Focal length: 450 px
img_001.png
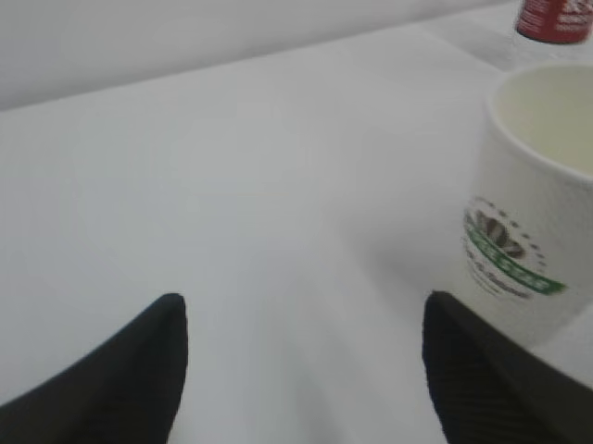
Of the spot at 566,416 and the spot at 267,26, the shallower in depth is the spot at 566,416.
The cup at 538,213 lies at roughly 159 millimetres from the camera.
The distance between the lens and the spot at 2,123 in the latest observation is 376 millimetres.
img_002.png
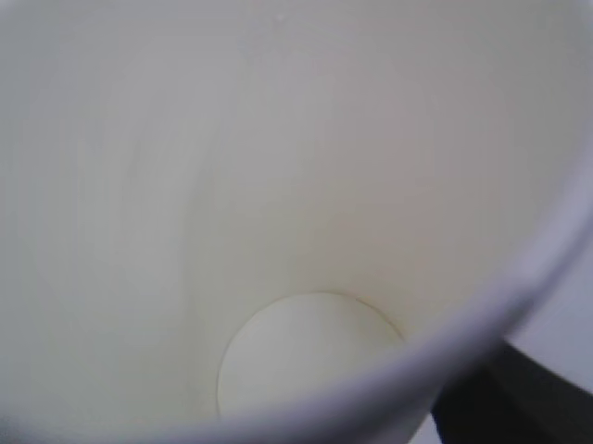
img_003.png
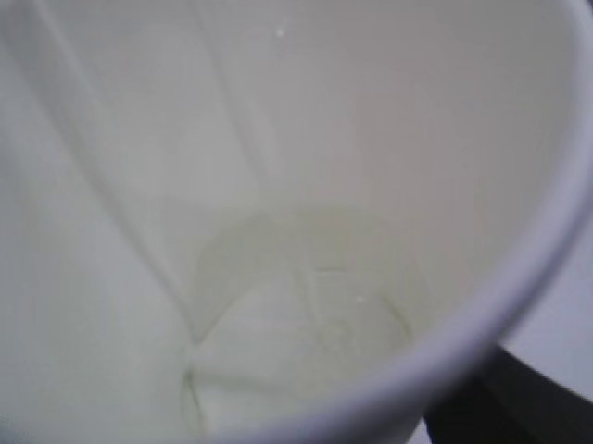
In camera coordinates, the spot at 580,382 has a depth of 259 millimetres.
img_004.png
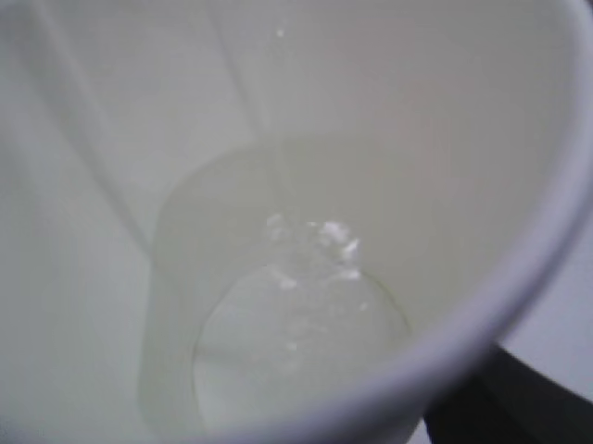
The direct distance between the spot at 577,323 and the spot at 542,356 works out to 33 millimetres.
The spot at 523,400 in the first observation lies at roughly 70 millimetres from the camera.
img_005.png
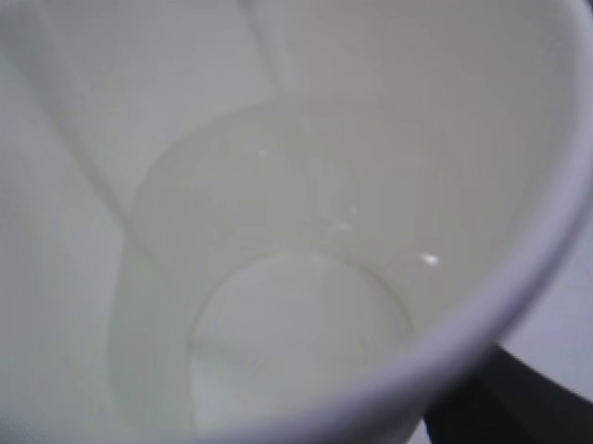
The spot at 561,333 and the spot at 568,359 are 16 millimetres apart.
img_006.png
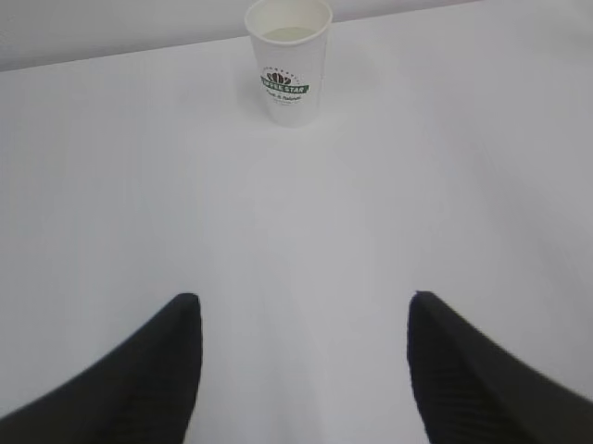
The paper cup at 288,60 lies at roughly 434 millimetres from the camera.
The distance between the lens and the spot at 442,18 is 639 millimetres.
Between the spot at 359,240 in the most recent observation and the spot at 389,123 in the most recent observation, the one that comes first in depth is the spot at 359,240 in the most recent observation.
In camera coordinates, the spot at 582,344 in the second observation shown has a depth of 234 millimetres.
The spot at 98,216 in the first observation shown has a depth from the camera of 290 millimetres.
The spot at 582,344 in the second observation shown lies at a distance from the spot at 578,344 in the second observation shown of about 2 millimetres.
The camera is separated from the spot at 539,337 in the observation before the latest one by 278 millimetres.
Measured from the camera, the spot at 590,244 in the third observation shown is 319 millimetres away.
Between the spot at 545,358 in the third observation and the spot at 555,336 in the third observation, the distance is 17 millimetres.
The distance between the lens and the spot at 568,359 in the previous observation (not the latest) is 266 millimetres.
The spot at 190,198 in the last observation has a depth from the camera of 455 millimetres.
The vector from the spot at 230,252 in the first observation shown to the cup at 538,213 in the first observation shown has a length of 164 millimetres.
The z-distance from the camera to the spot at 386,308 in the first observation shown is 237 millimetres.
